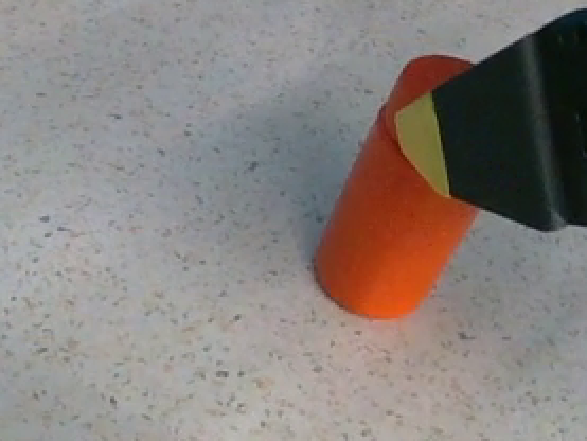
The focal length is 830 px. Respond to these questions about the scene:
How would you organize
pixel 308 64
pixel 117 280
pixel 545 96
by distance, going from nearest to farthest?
pixel 545 96
pixel 117 280
pixel 308 64

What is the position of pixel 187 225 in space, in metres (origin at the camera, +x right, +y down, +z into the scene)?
(-0.049, 0.002, 0.382)

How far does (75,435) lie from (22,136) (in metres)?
0.16

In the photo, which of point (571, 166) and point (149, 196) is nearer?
point (571, 166)

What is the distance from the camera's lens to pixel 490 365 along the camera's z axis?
0.37 metres

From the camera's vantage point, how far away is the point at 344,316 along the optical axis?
14.55 inches

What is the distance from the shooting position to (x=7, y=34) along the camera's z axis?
44.0cm

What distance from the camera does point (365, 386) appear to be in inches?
13.71

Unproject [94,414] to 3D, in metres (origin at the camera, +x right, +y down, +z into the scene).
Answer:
(-0.074, 0.071, 0.310)

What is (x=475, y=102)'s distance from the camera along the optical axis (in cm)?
25.5

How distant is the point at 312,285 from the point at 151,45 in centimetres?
17.8

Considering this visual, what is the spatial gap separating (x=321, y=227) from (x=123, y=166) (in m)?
0.10

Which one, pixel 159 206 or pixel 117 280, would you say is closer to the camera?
pixel 117 280

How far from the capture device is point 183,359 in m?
0.34

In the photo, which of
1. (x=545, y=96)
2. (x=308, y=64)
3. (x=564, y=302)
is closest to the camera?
(x=545, y=96)

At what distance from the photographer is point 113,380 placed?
0.32 meters

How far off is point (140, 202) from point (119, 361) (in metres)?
0.09

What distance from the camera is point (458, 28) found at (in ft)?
1.80

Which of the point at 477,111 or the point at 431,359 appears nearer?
the point at 477,111

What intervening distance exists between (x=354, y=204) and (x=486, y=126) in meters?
0.09

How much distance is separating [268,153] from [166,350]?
5.13 inches

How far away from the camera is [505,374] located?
37.0 centimetres

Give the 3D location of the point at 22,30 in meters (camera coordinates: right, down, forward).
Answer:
(-0.152, -0.106, 0.444)
